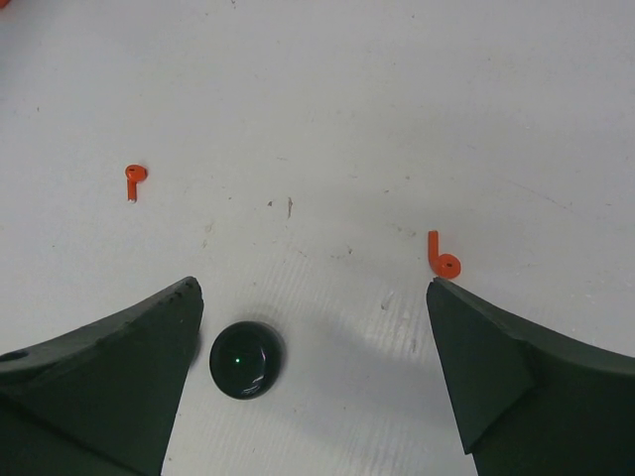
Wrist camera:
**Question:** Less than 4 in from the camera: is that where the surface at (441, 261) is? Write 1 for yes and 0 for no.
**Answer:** 0

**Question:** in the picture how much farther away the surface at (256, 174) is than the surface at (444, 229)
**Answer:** It's 2.1 in farther away.

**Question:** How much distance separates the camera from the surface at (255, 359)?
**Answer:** 9.5 in, roughly.

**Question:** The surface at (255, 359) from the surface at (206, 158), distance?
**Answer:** ~6.7 in

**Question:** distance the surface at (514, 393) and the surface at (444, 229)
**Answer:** I get 6.6 in.

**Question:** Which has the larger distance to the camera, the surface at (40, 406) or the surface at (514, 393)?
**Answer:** That's the surface at (514, 393).

